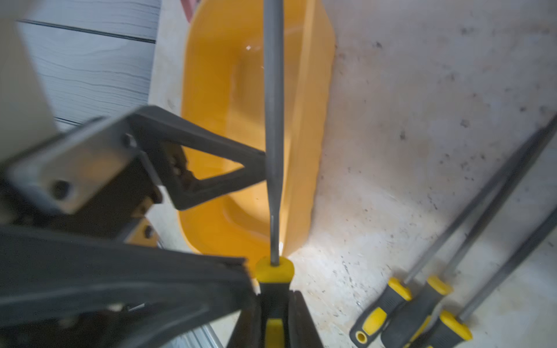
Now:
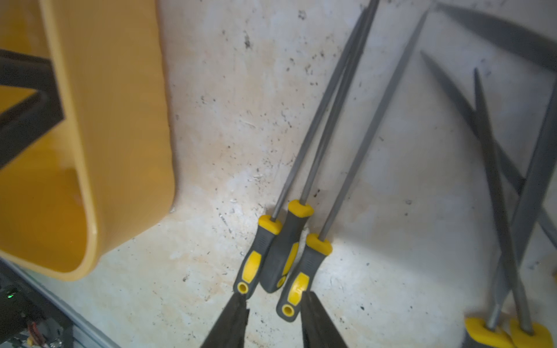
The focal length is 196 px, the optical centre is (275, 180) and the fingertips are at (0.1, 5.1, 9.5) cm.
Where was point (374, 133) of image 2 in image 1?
[543, 238]
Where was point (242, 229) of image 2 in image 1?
[363, 282]
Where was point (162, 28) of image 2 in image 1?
[326, 115]
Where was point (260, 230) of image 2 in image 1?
[389, 291]
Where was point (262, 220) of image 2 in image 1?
[392, 283]
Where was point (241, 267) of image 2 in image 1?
[362, 317]
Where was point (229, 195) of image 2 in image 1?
[357, 249]
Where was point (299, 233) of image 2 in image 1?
[433, 307]
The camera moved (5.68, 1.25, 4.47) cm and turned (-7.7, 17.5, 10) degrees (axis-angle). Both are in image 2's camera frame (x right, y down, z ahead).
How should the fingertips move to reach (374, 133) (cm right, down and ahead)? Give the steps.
In image 1: (543, 238)
Lens distortion: small
Corrected for the turn = (543, 238) rotated by (7.7, -17.5, -10) degrees = (419, 169)
Disparity in x = 419 - 374 = 45 px
Pixels from centre = 419 - 275 = 144 px
Depth = (focal length * move right - pixels from centre * move ahead) / disparity = (196 * 5.68 - 144 * 4.47) / 45 = (1113.28 - 643.68) / 45 = 469.6 / 45 = 10.4 cm
Right of the camera ≈ 5.3 cm
Down from the camera ≈ -2.3 cm
Offset = (right, down, depth) - fingertips = (5.3, -2.3, 10.4) - (0.1, 5.1, 9.5) = (5.2, -7.4, 0.9) cm
Between the fingers? no
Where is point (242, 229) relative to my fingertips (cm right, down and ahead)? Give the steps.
In image 1: (363, 282)
Lens distortion: small
Corrected for the turn = (363, 282) rotated by (7.7, -17.5, -10) degrees = (307, 234)
Disparity in x = 307 - 242 = 65 px
Pixels from centre = 307 - 275 = 32 px
Depth = (focal length * move right - pixels from centre * move ahead) / disparity = (196 * 5.68 - 32 * 4.47) / 65 = (1113.28 - 143.04) / 65 = 970.24 / 65 = 14.9 cm
Right of the camera ≈ -2.5 cm
Down from the camera ≈ 3.5 cm
Offset = (right, down, depth) - fingertips = (-2.5, 3.5, 14.9) - (0.1, 5.1, 9.5) = (-2.6, -1.6, 5.4) cm
Between the fingers? no
